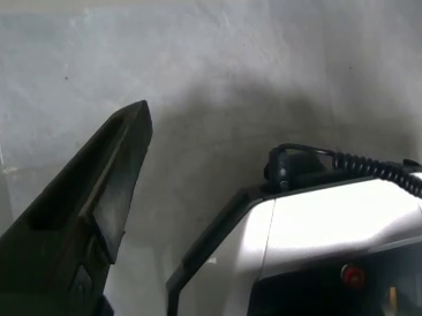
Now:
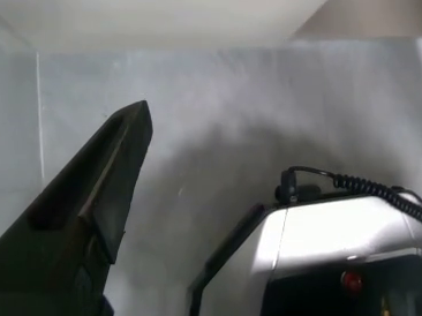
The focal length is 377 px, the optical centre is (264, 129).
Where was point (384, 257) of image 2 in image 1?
[392, 247]
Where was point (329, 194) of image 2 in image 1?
[328, 176]
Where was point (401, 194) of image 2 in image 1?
[416, 174]
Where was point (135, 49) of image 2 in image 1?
[83, 6]
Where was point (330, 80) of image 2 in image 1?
[333, 28]
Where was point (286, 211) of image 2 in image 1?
[274, 202]
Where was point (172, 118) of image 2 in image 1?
[146, 83]
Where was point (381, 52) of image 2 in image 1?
out of view
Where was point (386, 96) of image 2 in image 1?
[401, 45]
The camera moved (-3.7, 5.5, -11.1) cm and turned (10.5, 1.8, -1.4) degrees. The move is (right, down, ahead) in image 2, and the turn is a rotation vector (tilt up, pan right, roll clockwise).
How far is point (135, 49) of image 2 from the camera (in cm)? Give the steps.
Same point in image 1: (83, 6)
Lens distortion: small
With the camera's turn undone = (83, 6) rotated by (-10.5, -1.8, 1.4) degrees = (78, 73)
Shift in x = 78 − 135 = -57 px
Pixels from centre = 78 − 264 = -186 px
Depth = (focal length × move right − pixels from centre × move ahead) ÷ shift = (377 × (-3.7) − (-186) × (-11.1)) ÷ (-57) = (-1394.9 − 2064.6) ÷ (-57) = -3459.5 ÷ (-57) = 60.7 cm
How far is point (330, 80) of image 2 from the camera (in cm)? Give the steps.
Same point in image 1: (333, 28)
Lens distortion: small
With the camera's turn undone = (333, 28) rotated by (-10.5, -1.8, 1.4) degrees = (320, 101)
Shift in y = 101 − 80 = 21 px
Pixels from centre = 101 − 129 = -28 px
Depth = (focal length × move down − pixels from centre × move ahead) ÷ shift = (377 × 5.5 − (-28) × (-11.1)) ÷ 21 = (2073.5 − 310.8) ÷ 21 = 1762.7 ÷ 21 = 83.9 cm
